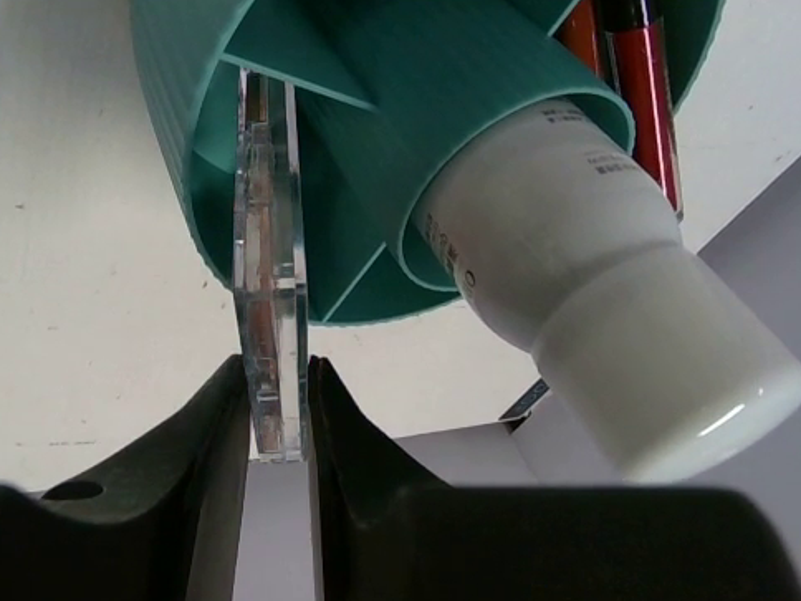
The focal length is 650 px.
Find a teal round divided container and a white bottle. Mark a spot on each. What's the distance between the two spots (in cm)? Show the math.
Teal round divided container: pixel (411, 40), depth ~ 14.8 cm
White bottle: pixel (573, 264), depth ~ 11.5 cm
Gap across the image ~ 5.7 cm
Depth gap = 14.8 - 11.5 = 3.3 cm
Total distance = sqrt(gap across the image**2 + depth gap**2) = sqrt(5.7**2 + 3.3**2) = 6.6 cm
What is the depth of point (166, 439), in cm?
9.1
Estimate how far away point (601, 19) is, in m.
0.169
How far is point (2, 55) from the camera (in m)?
0.202
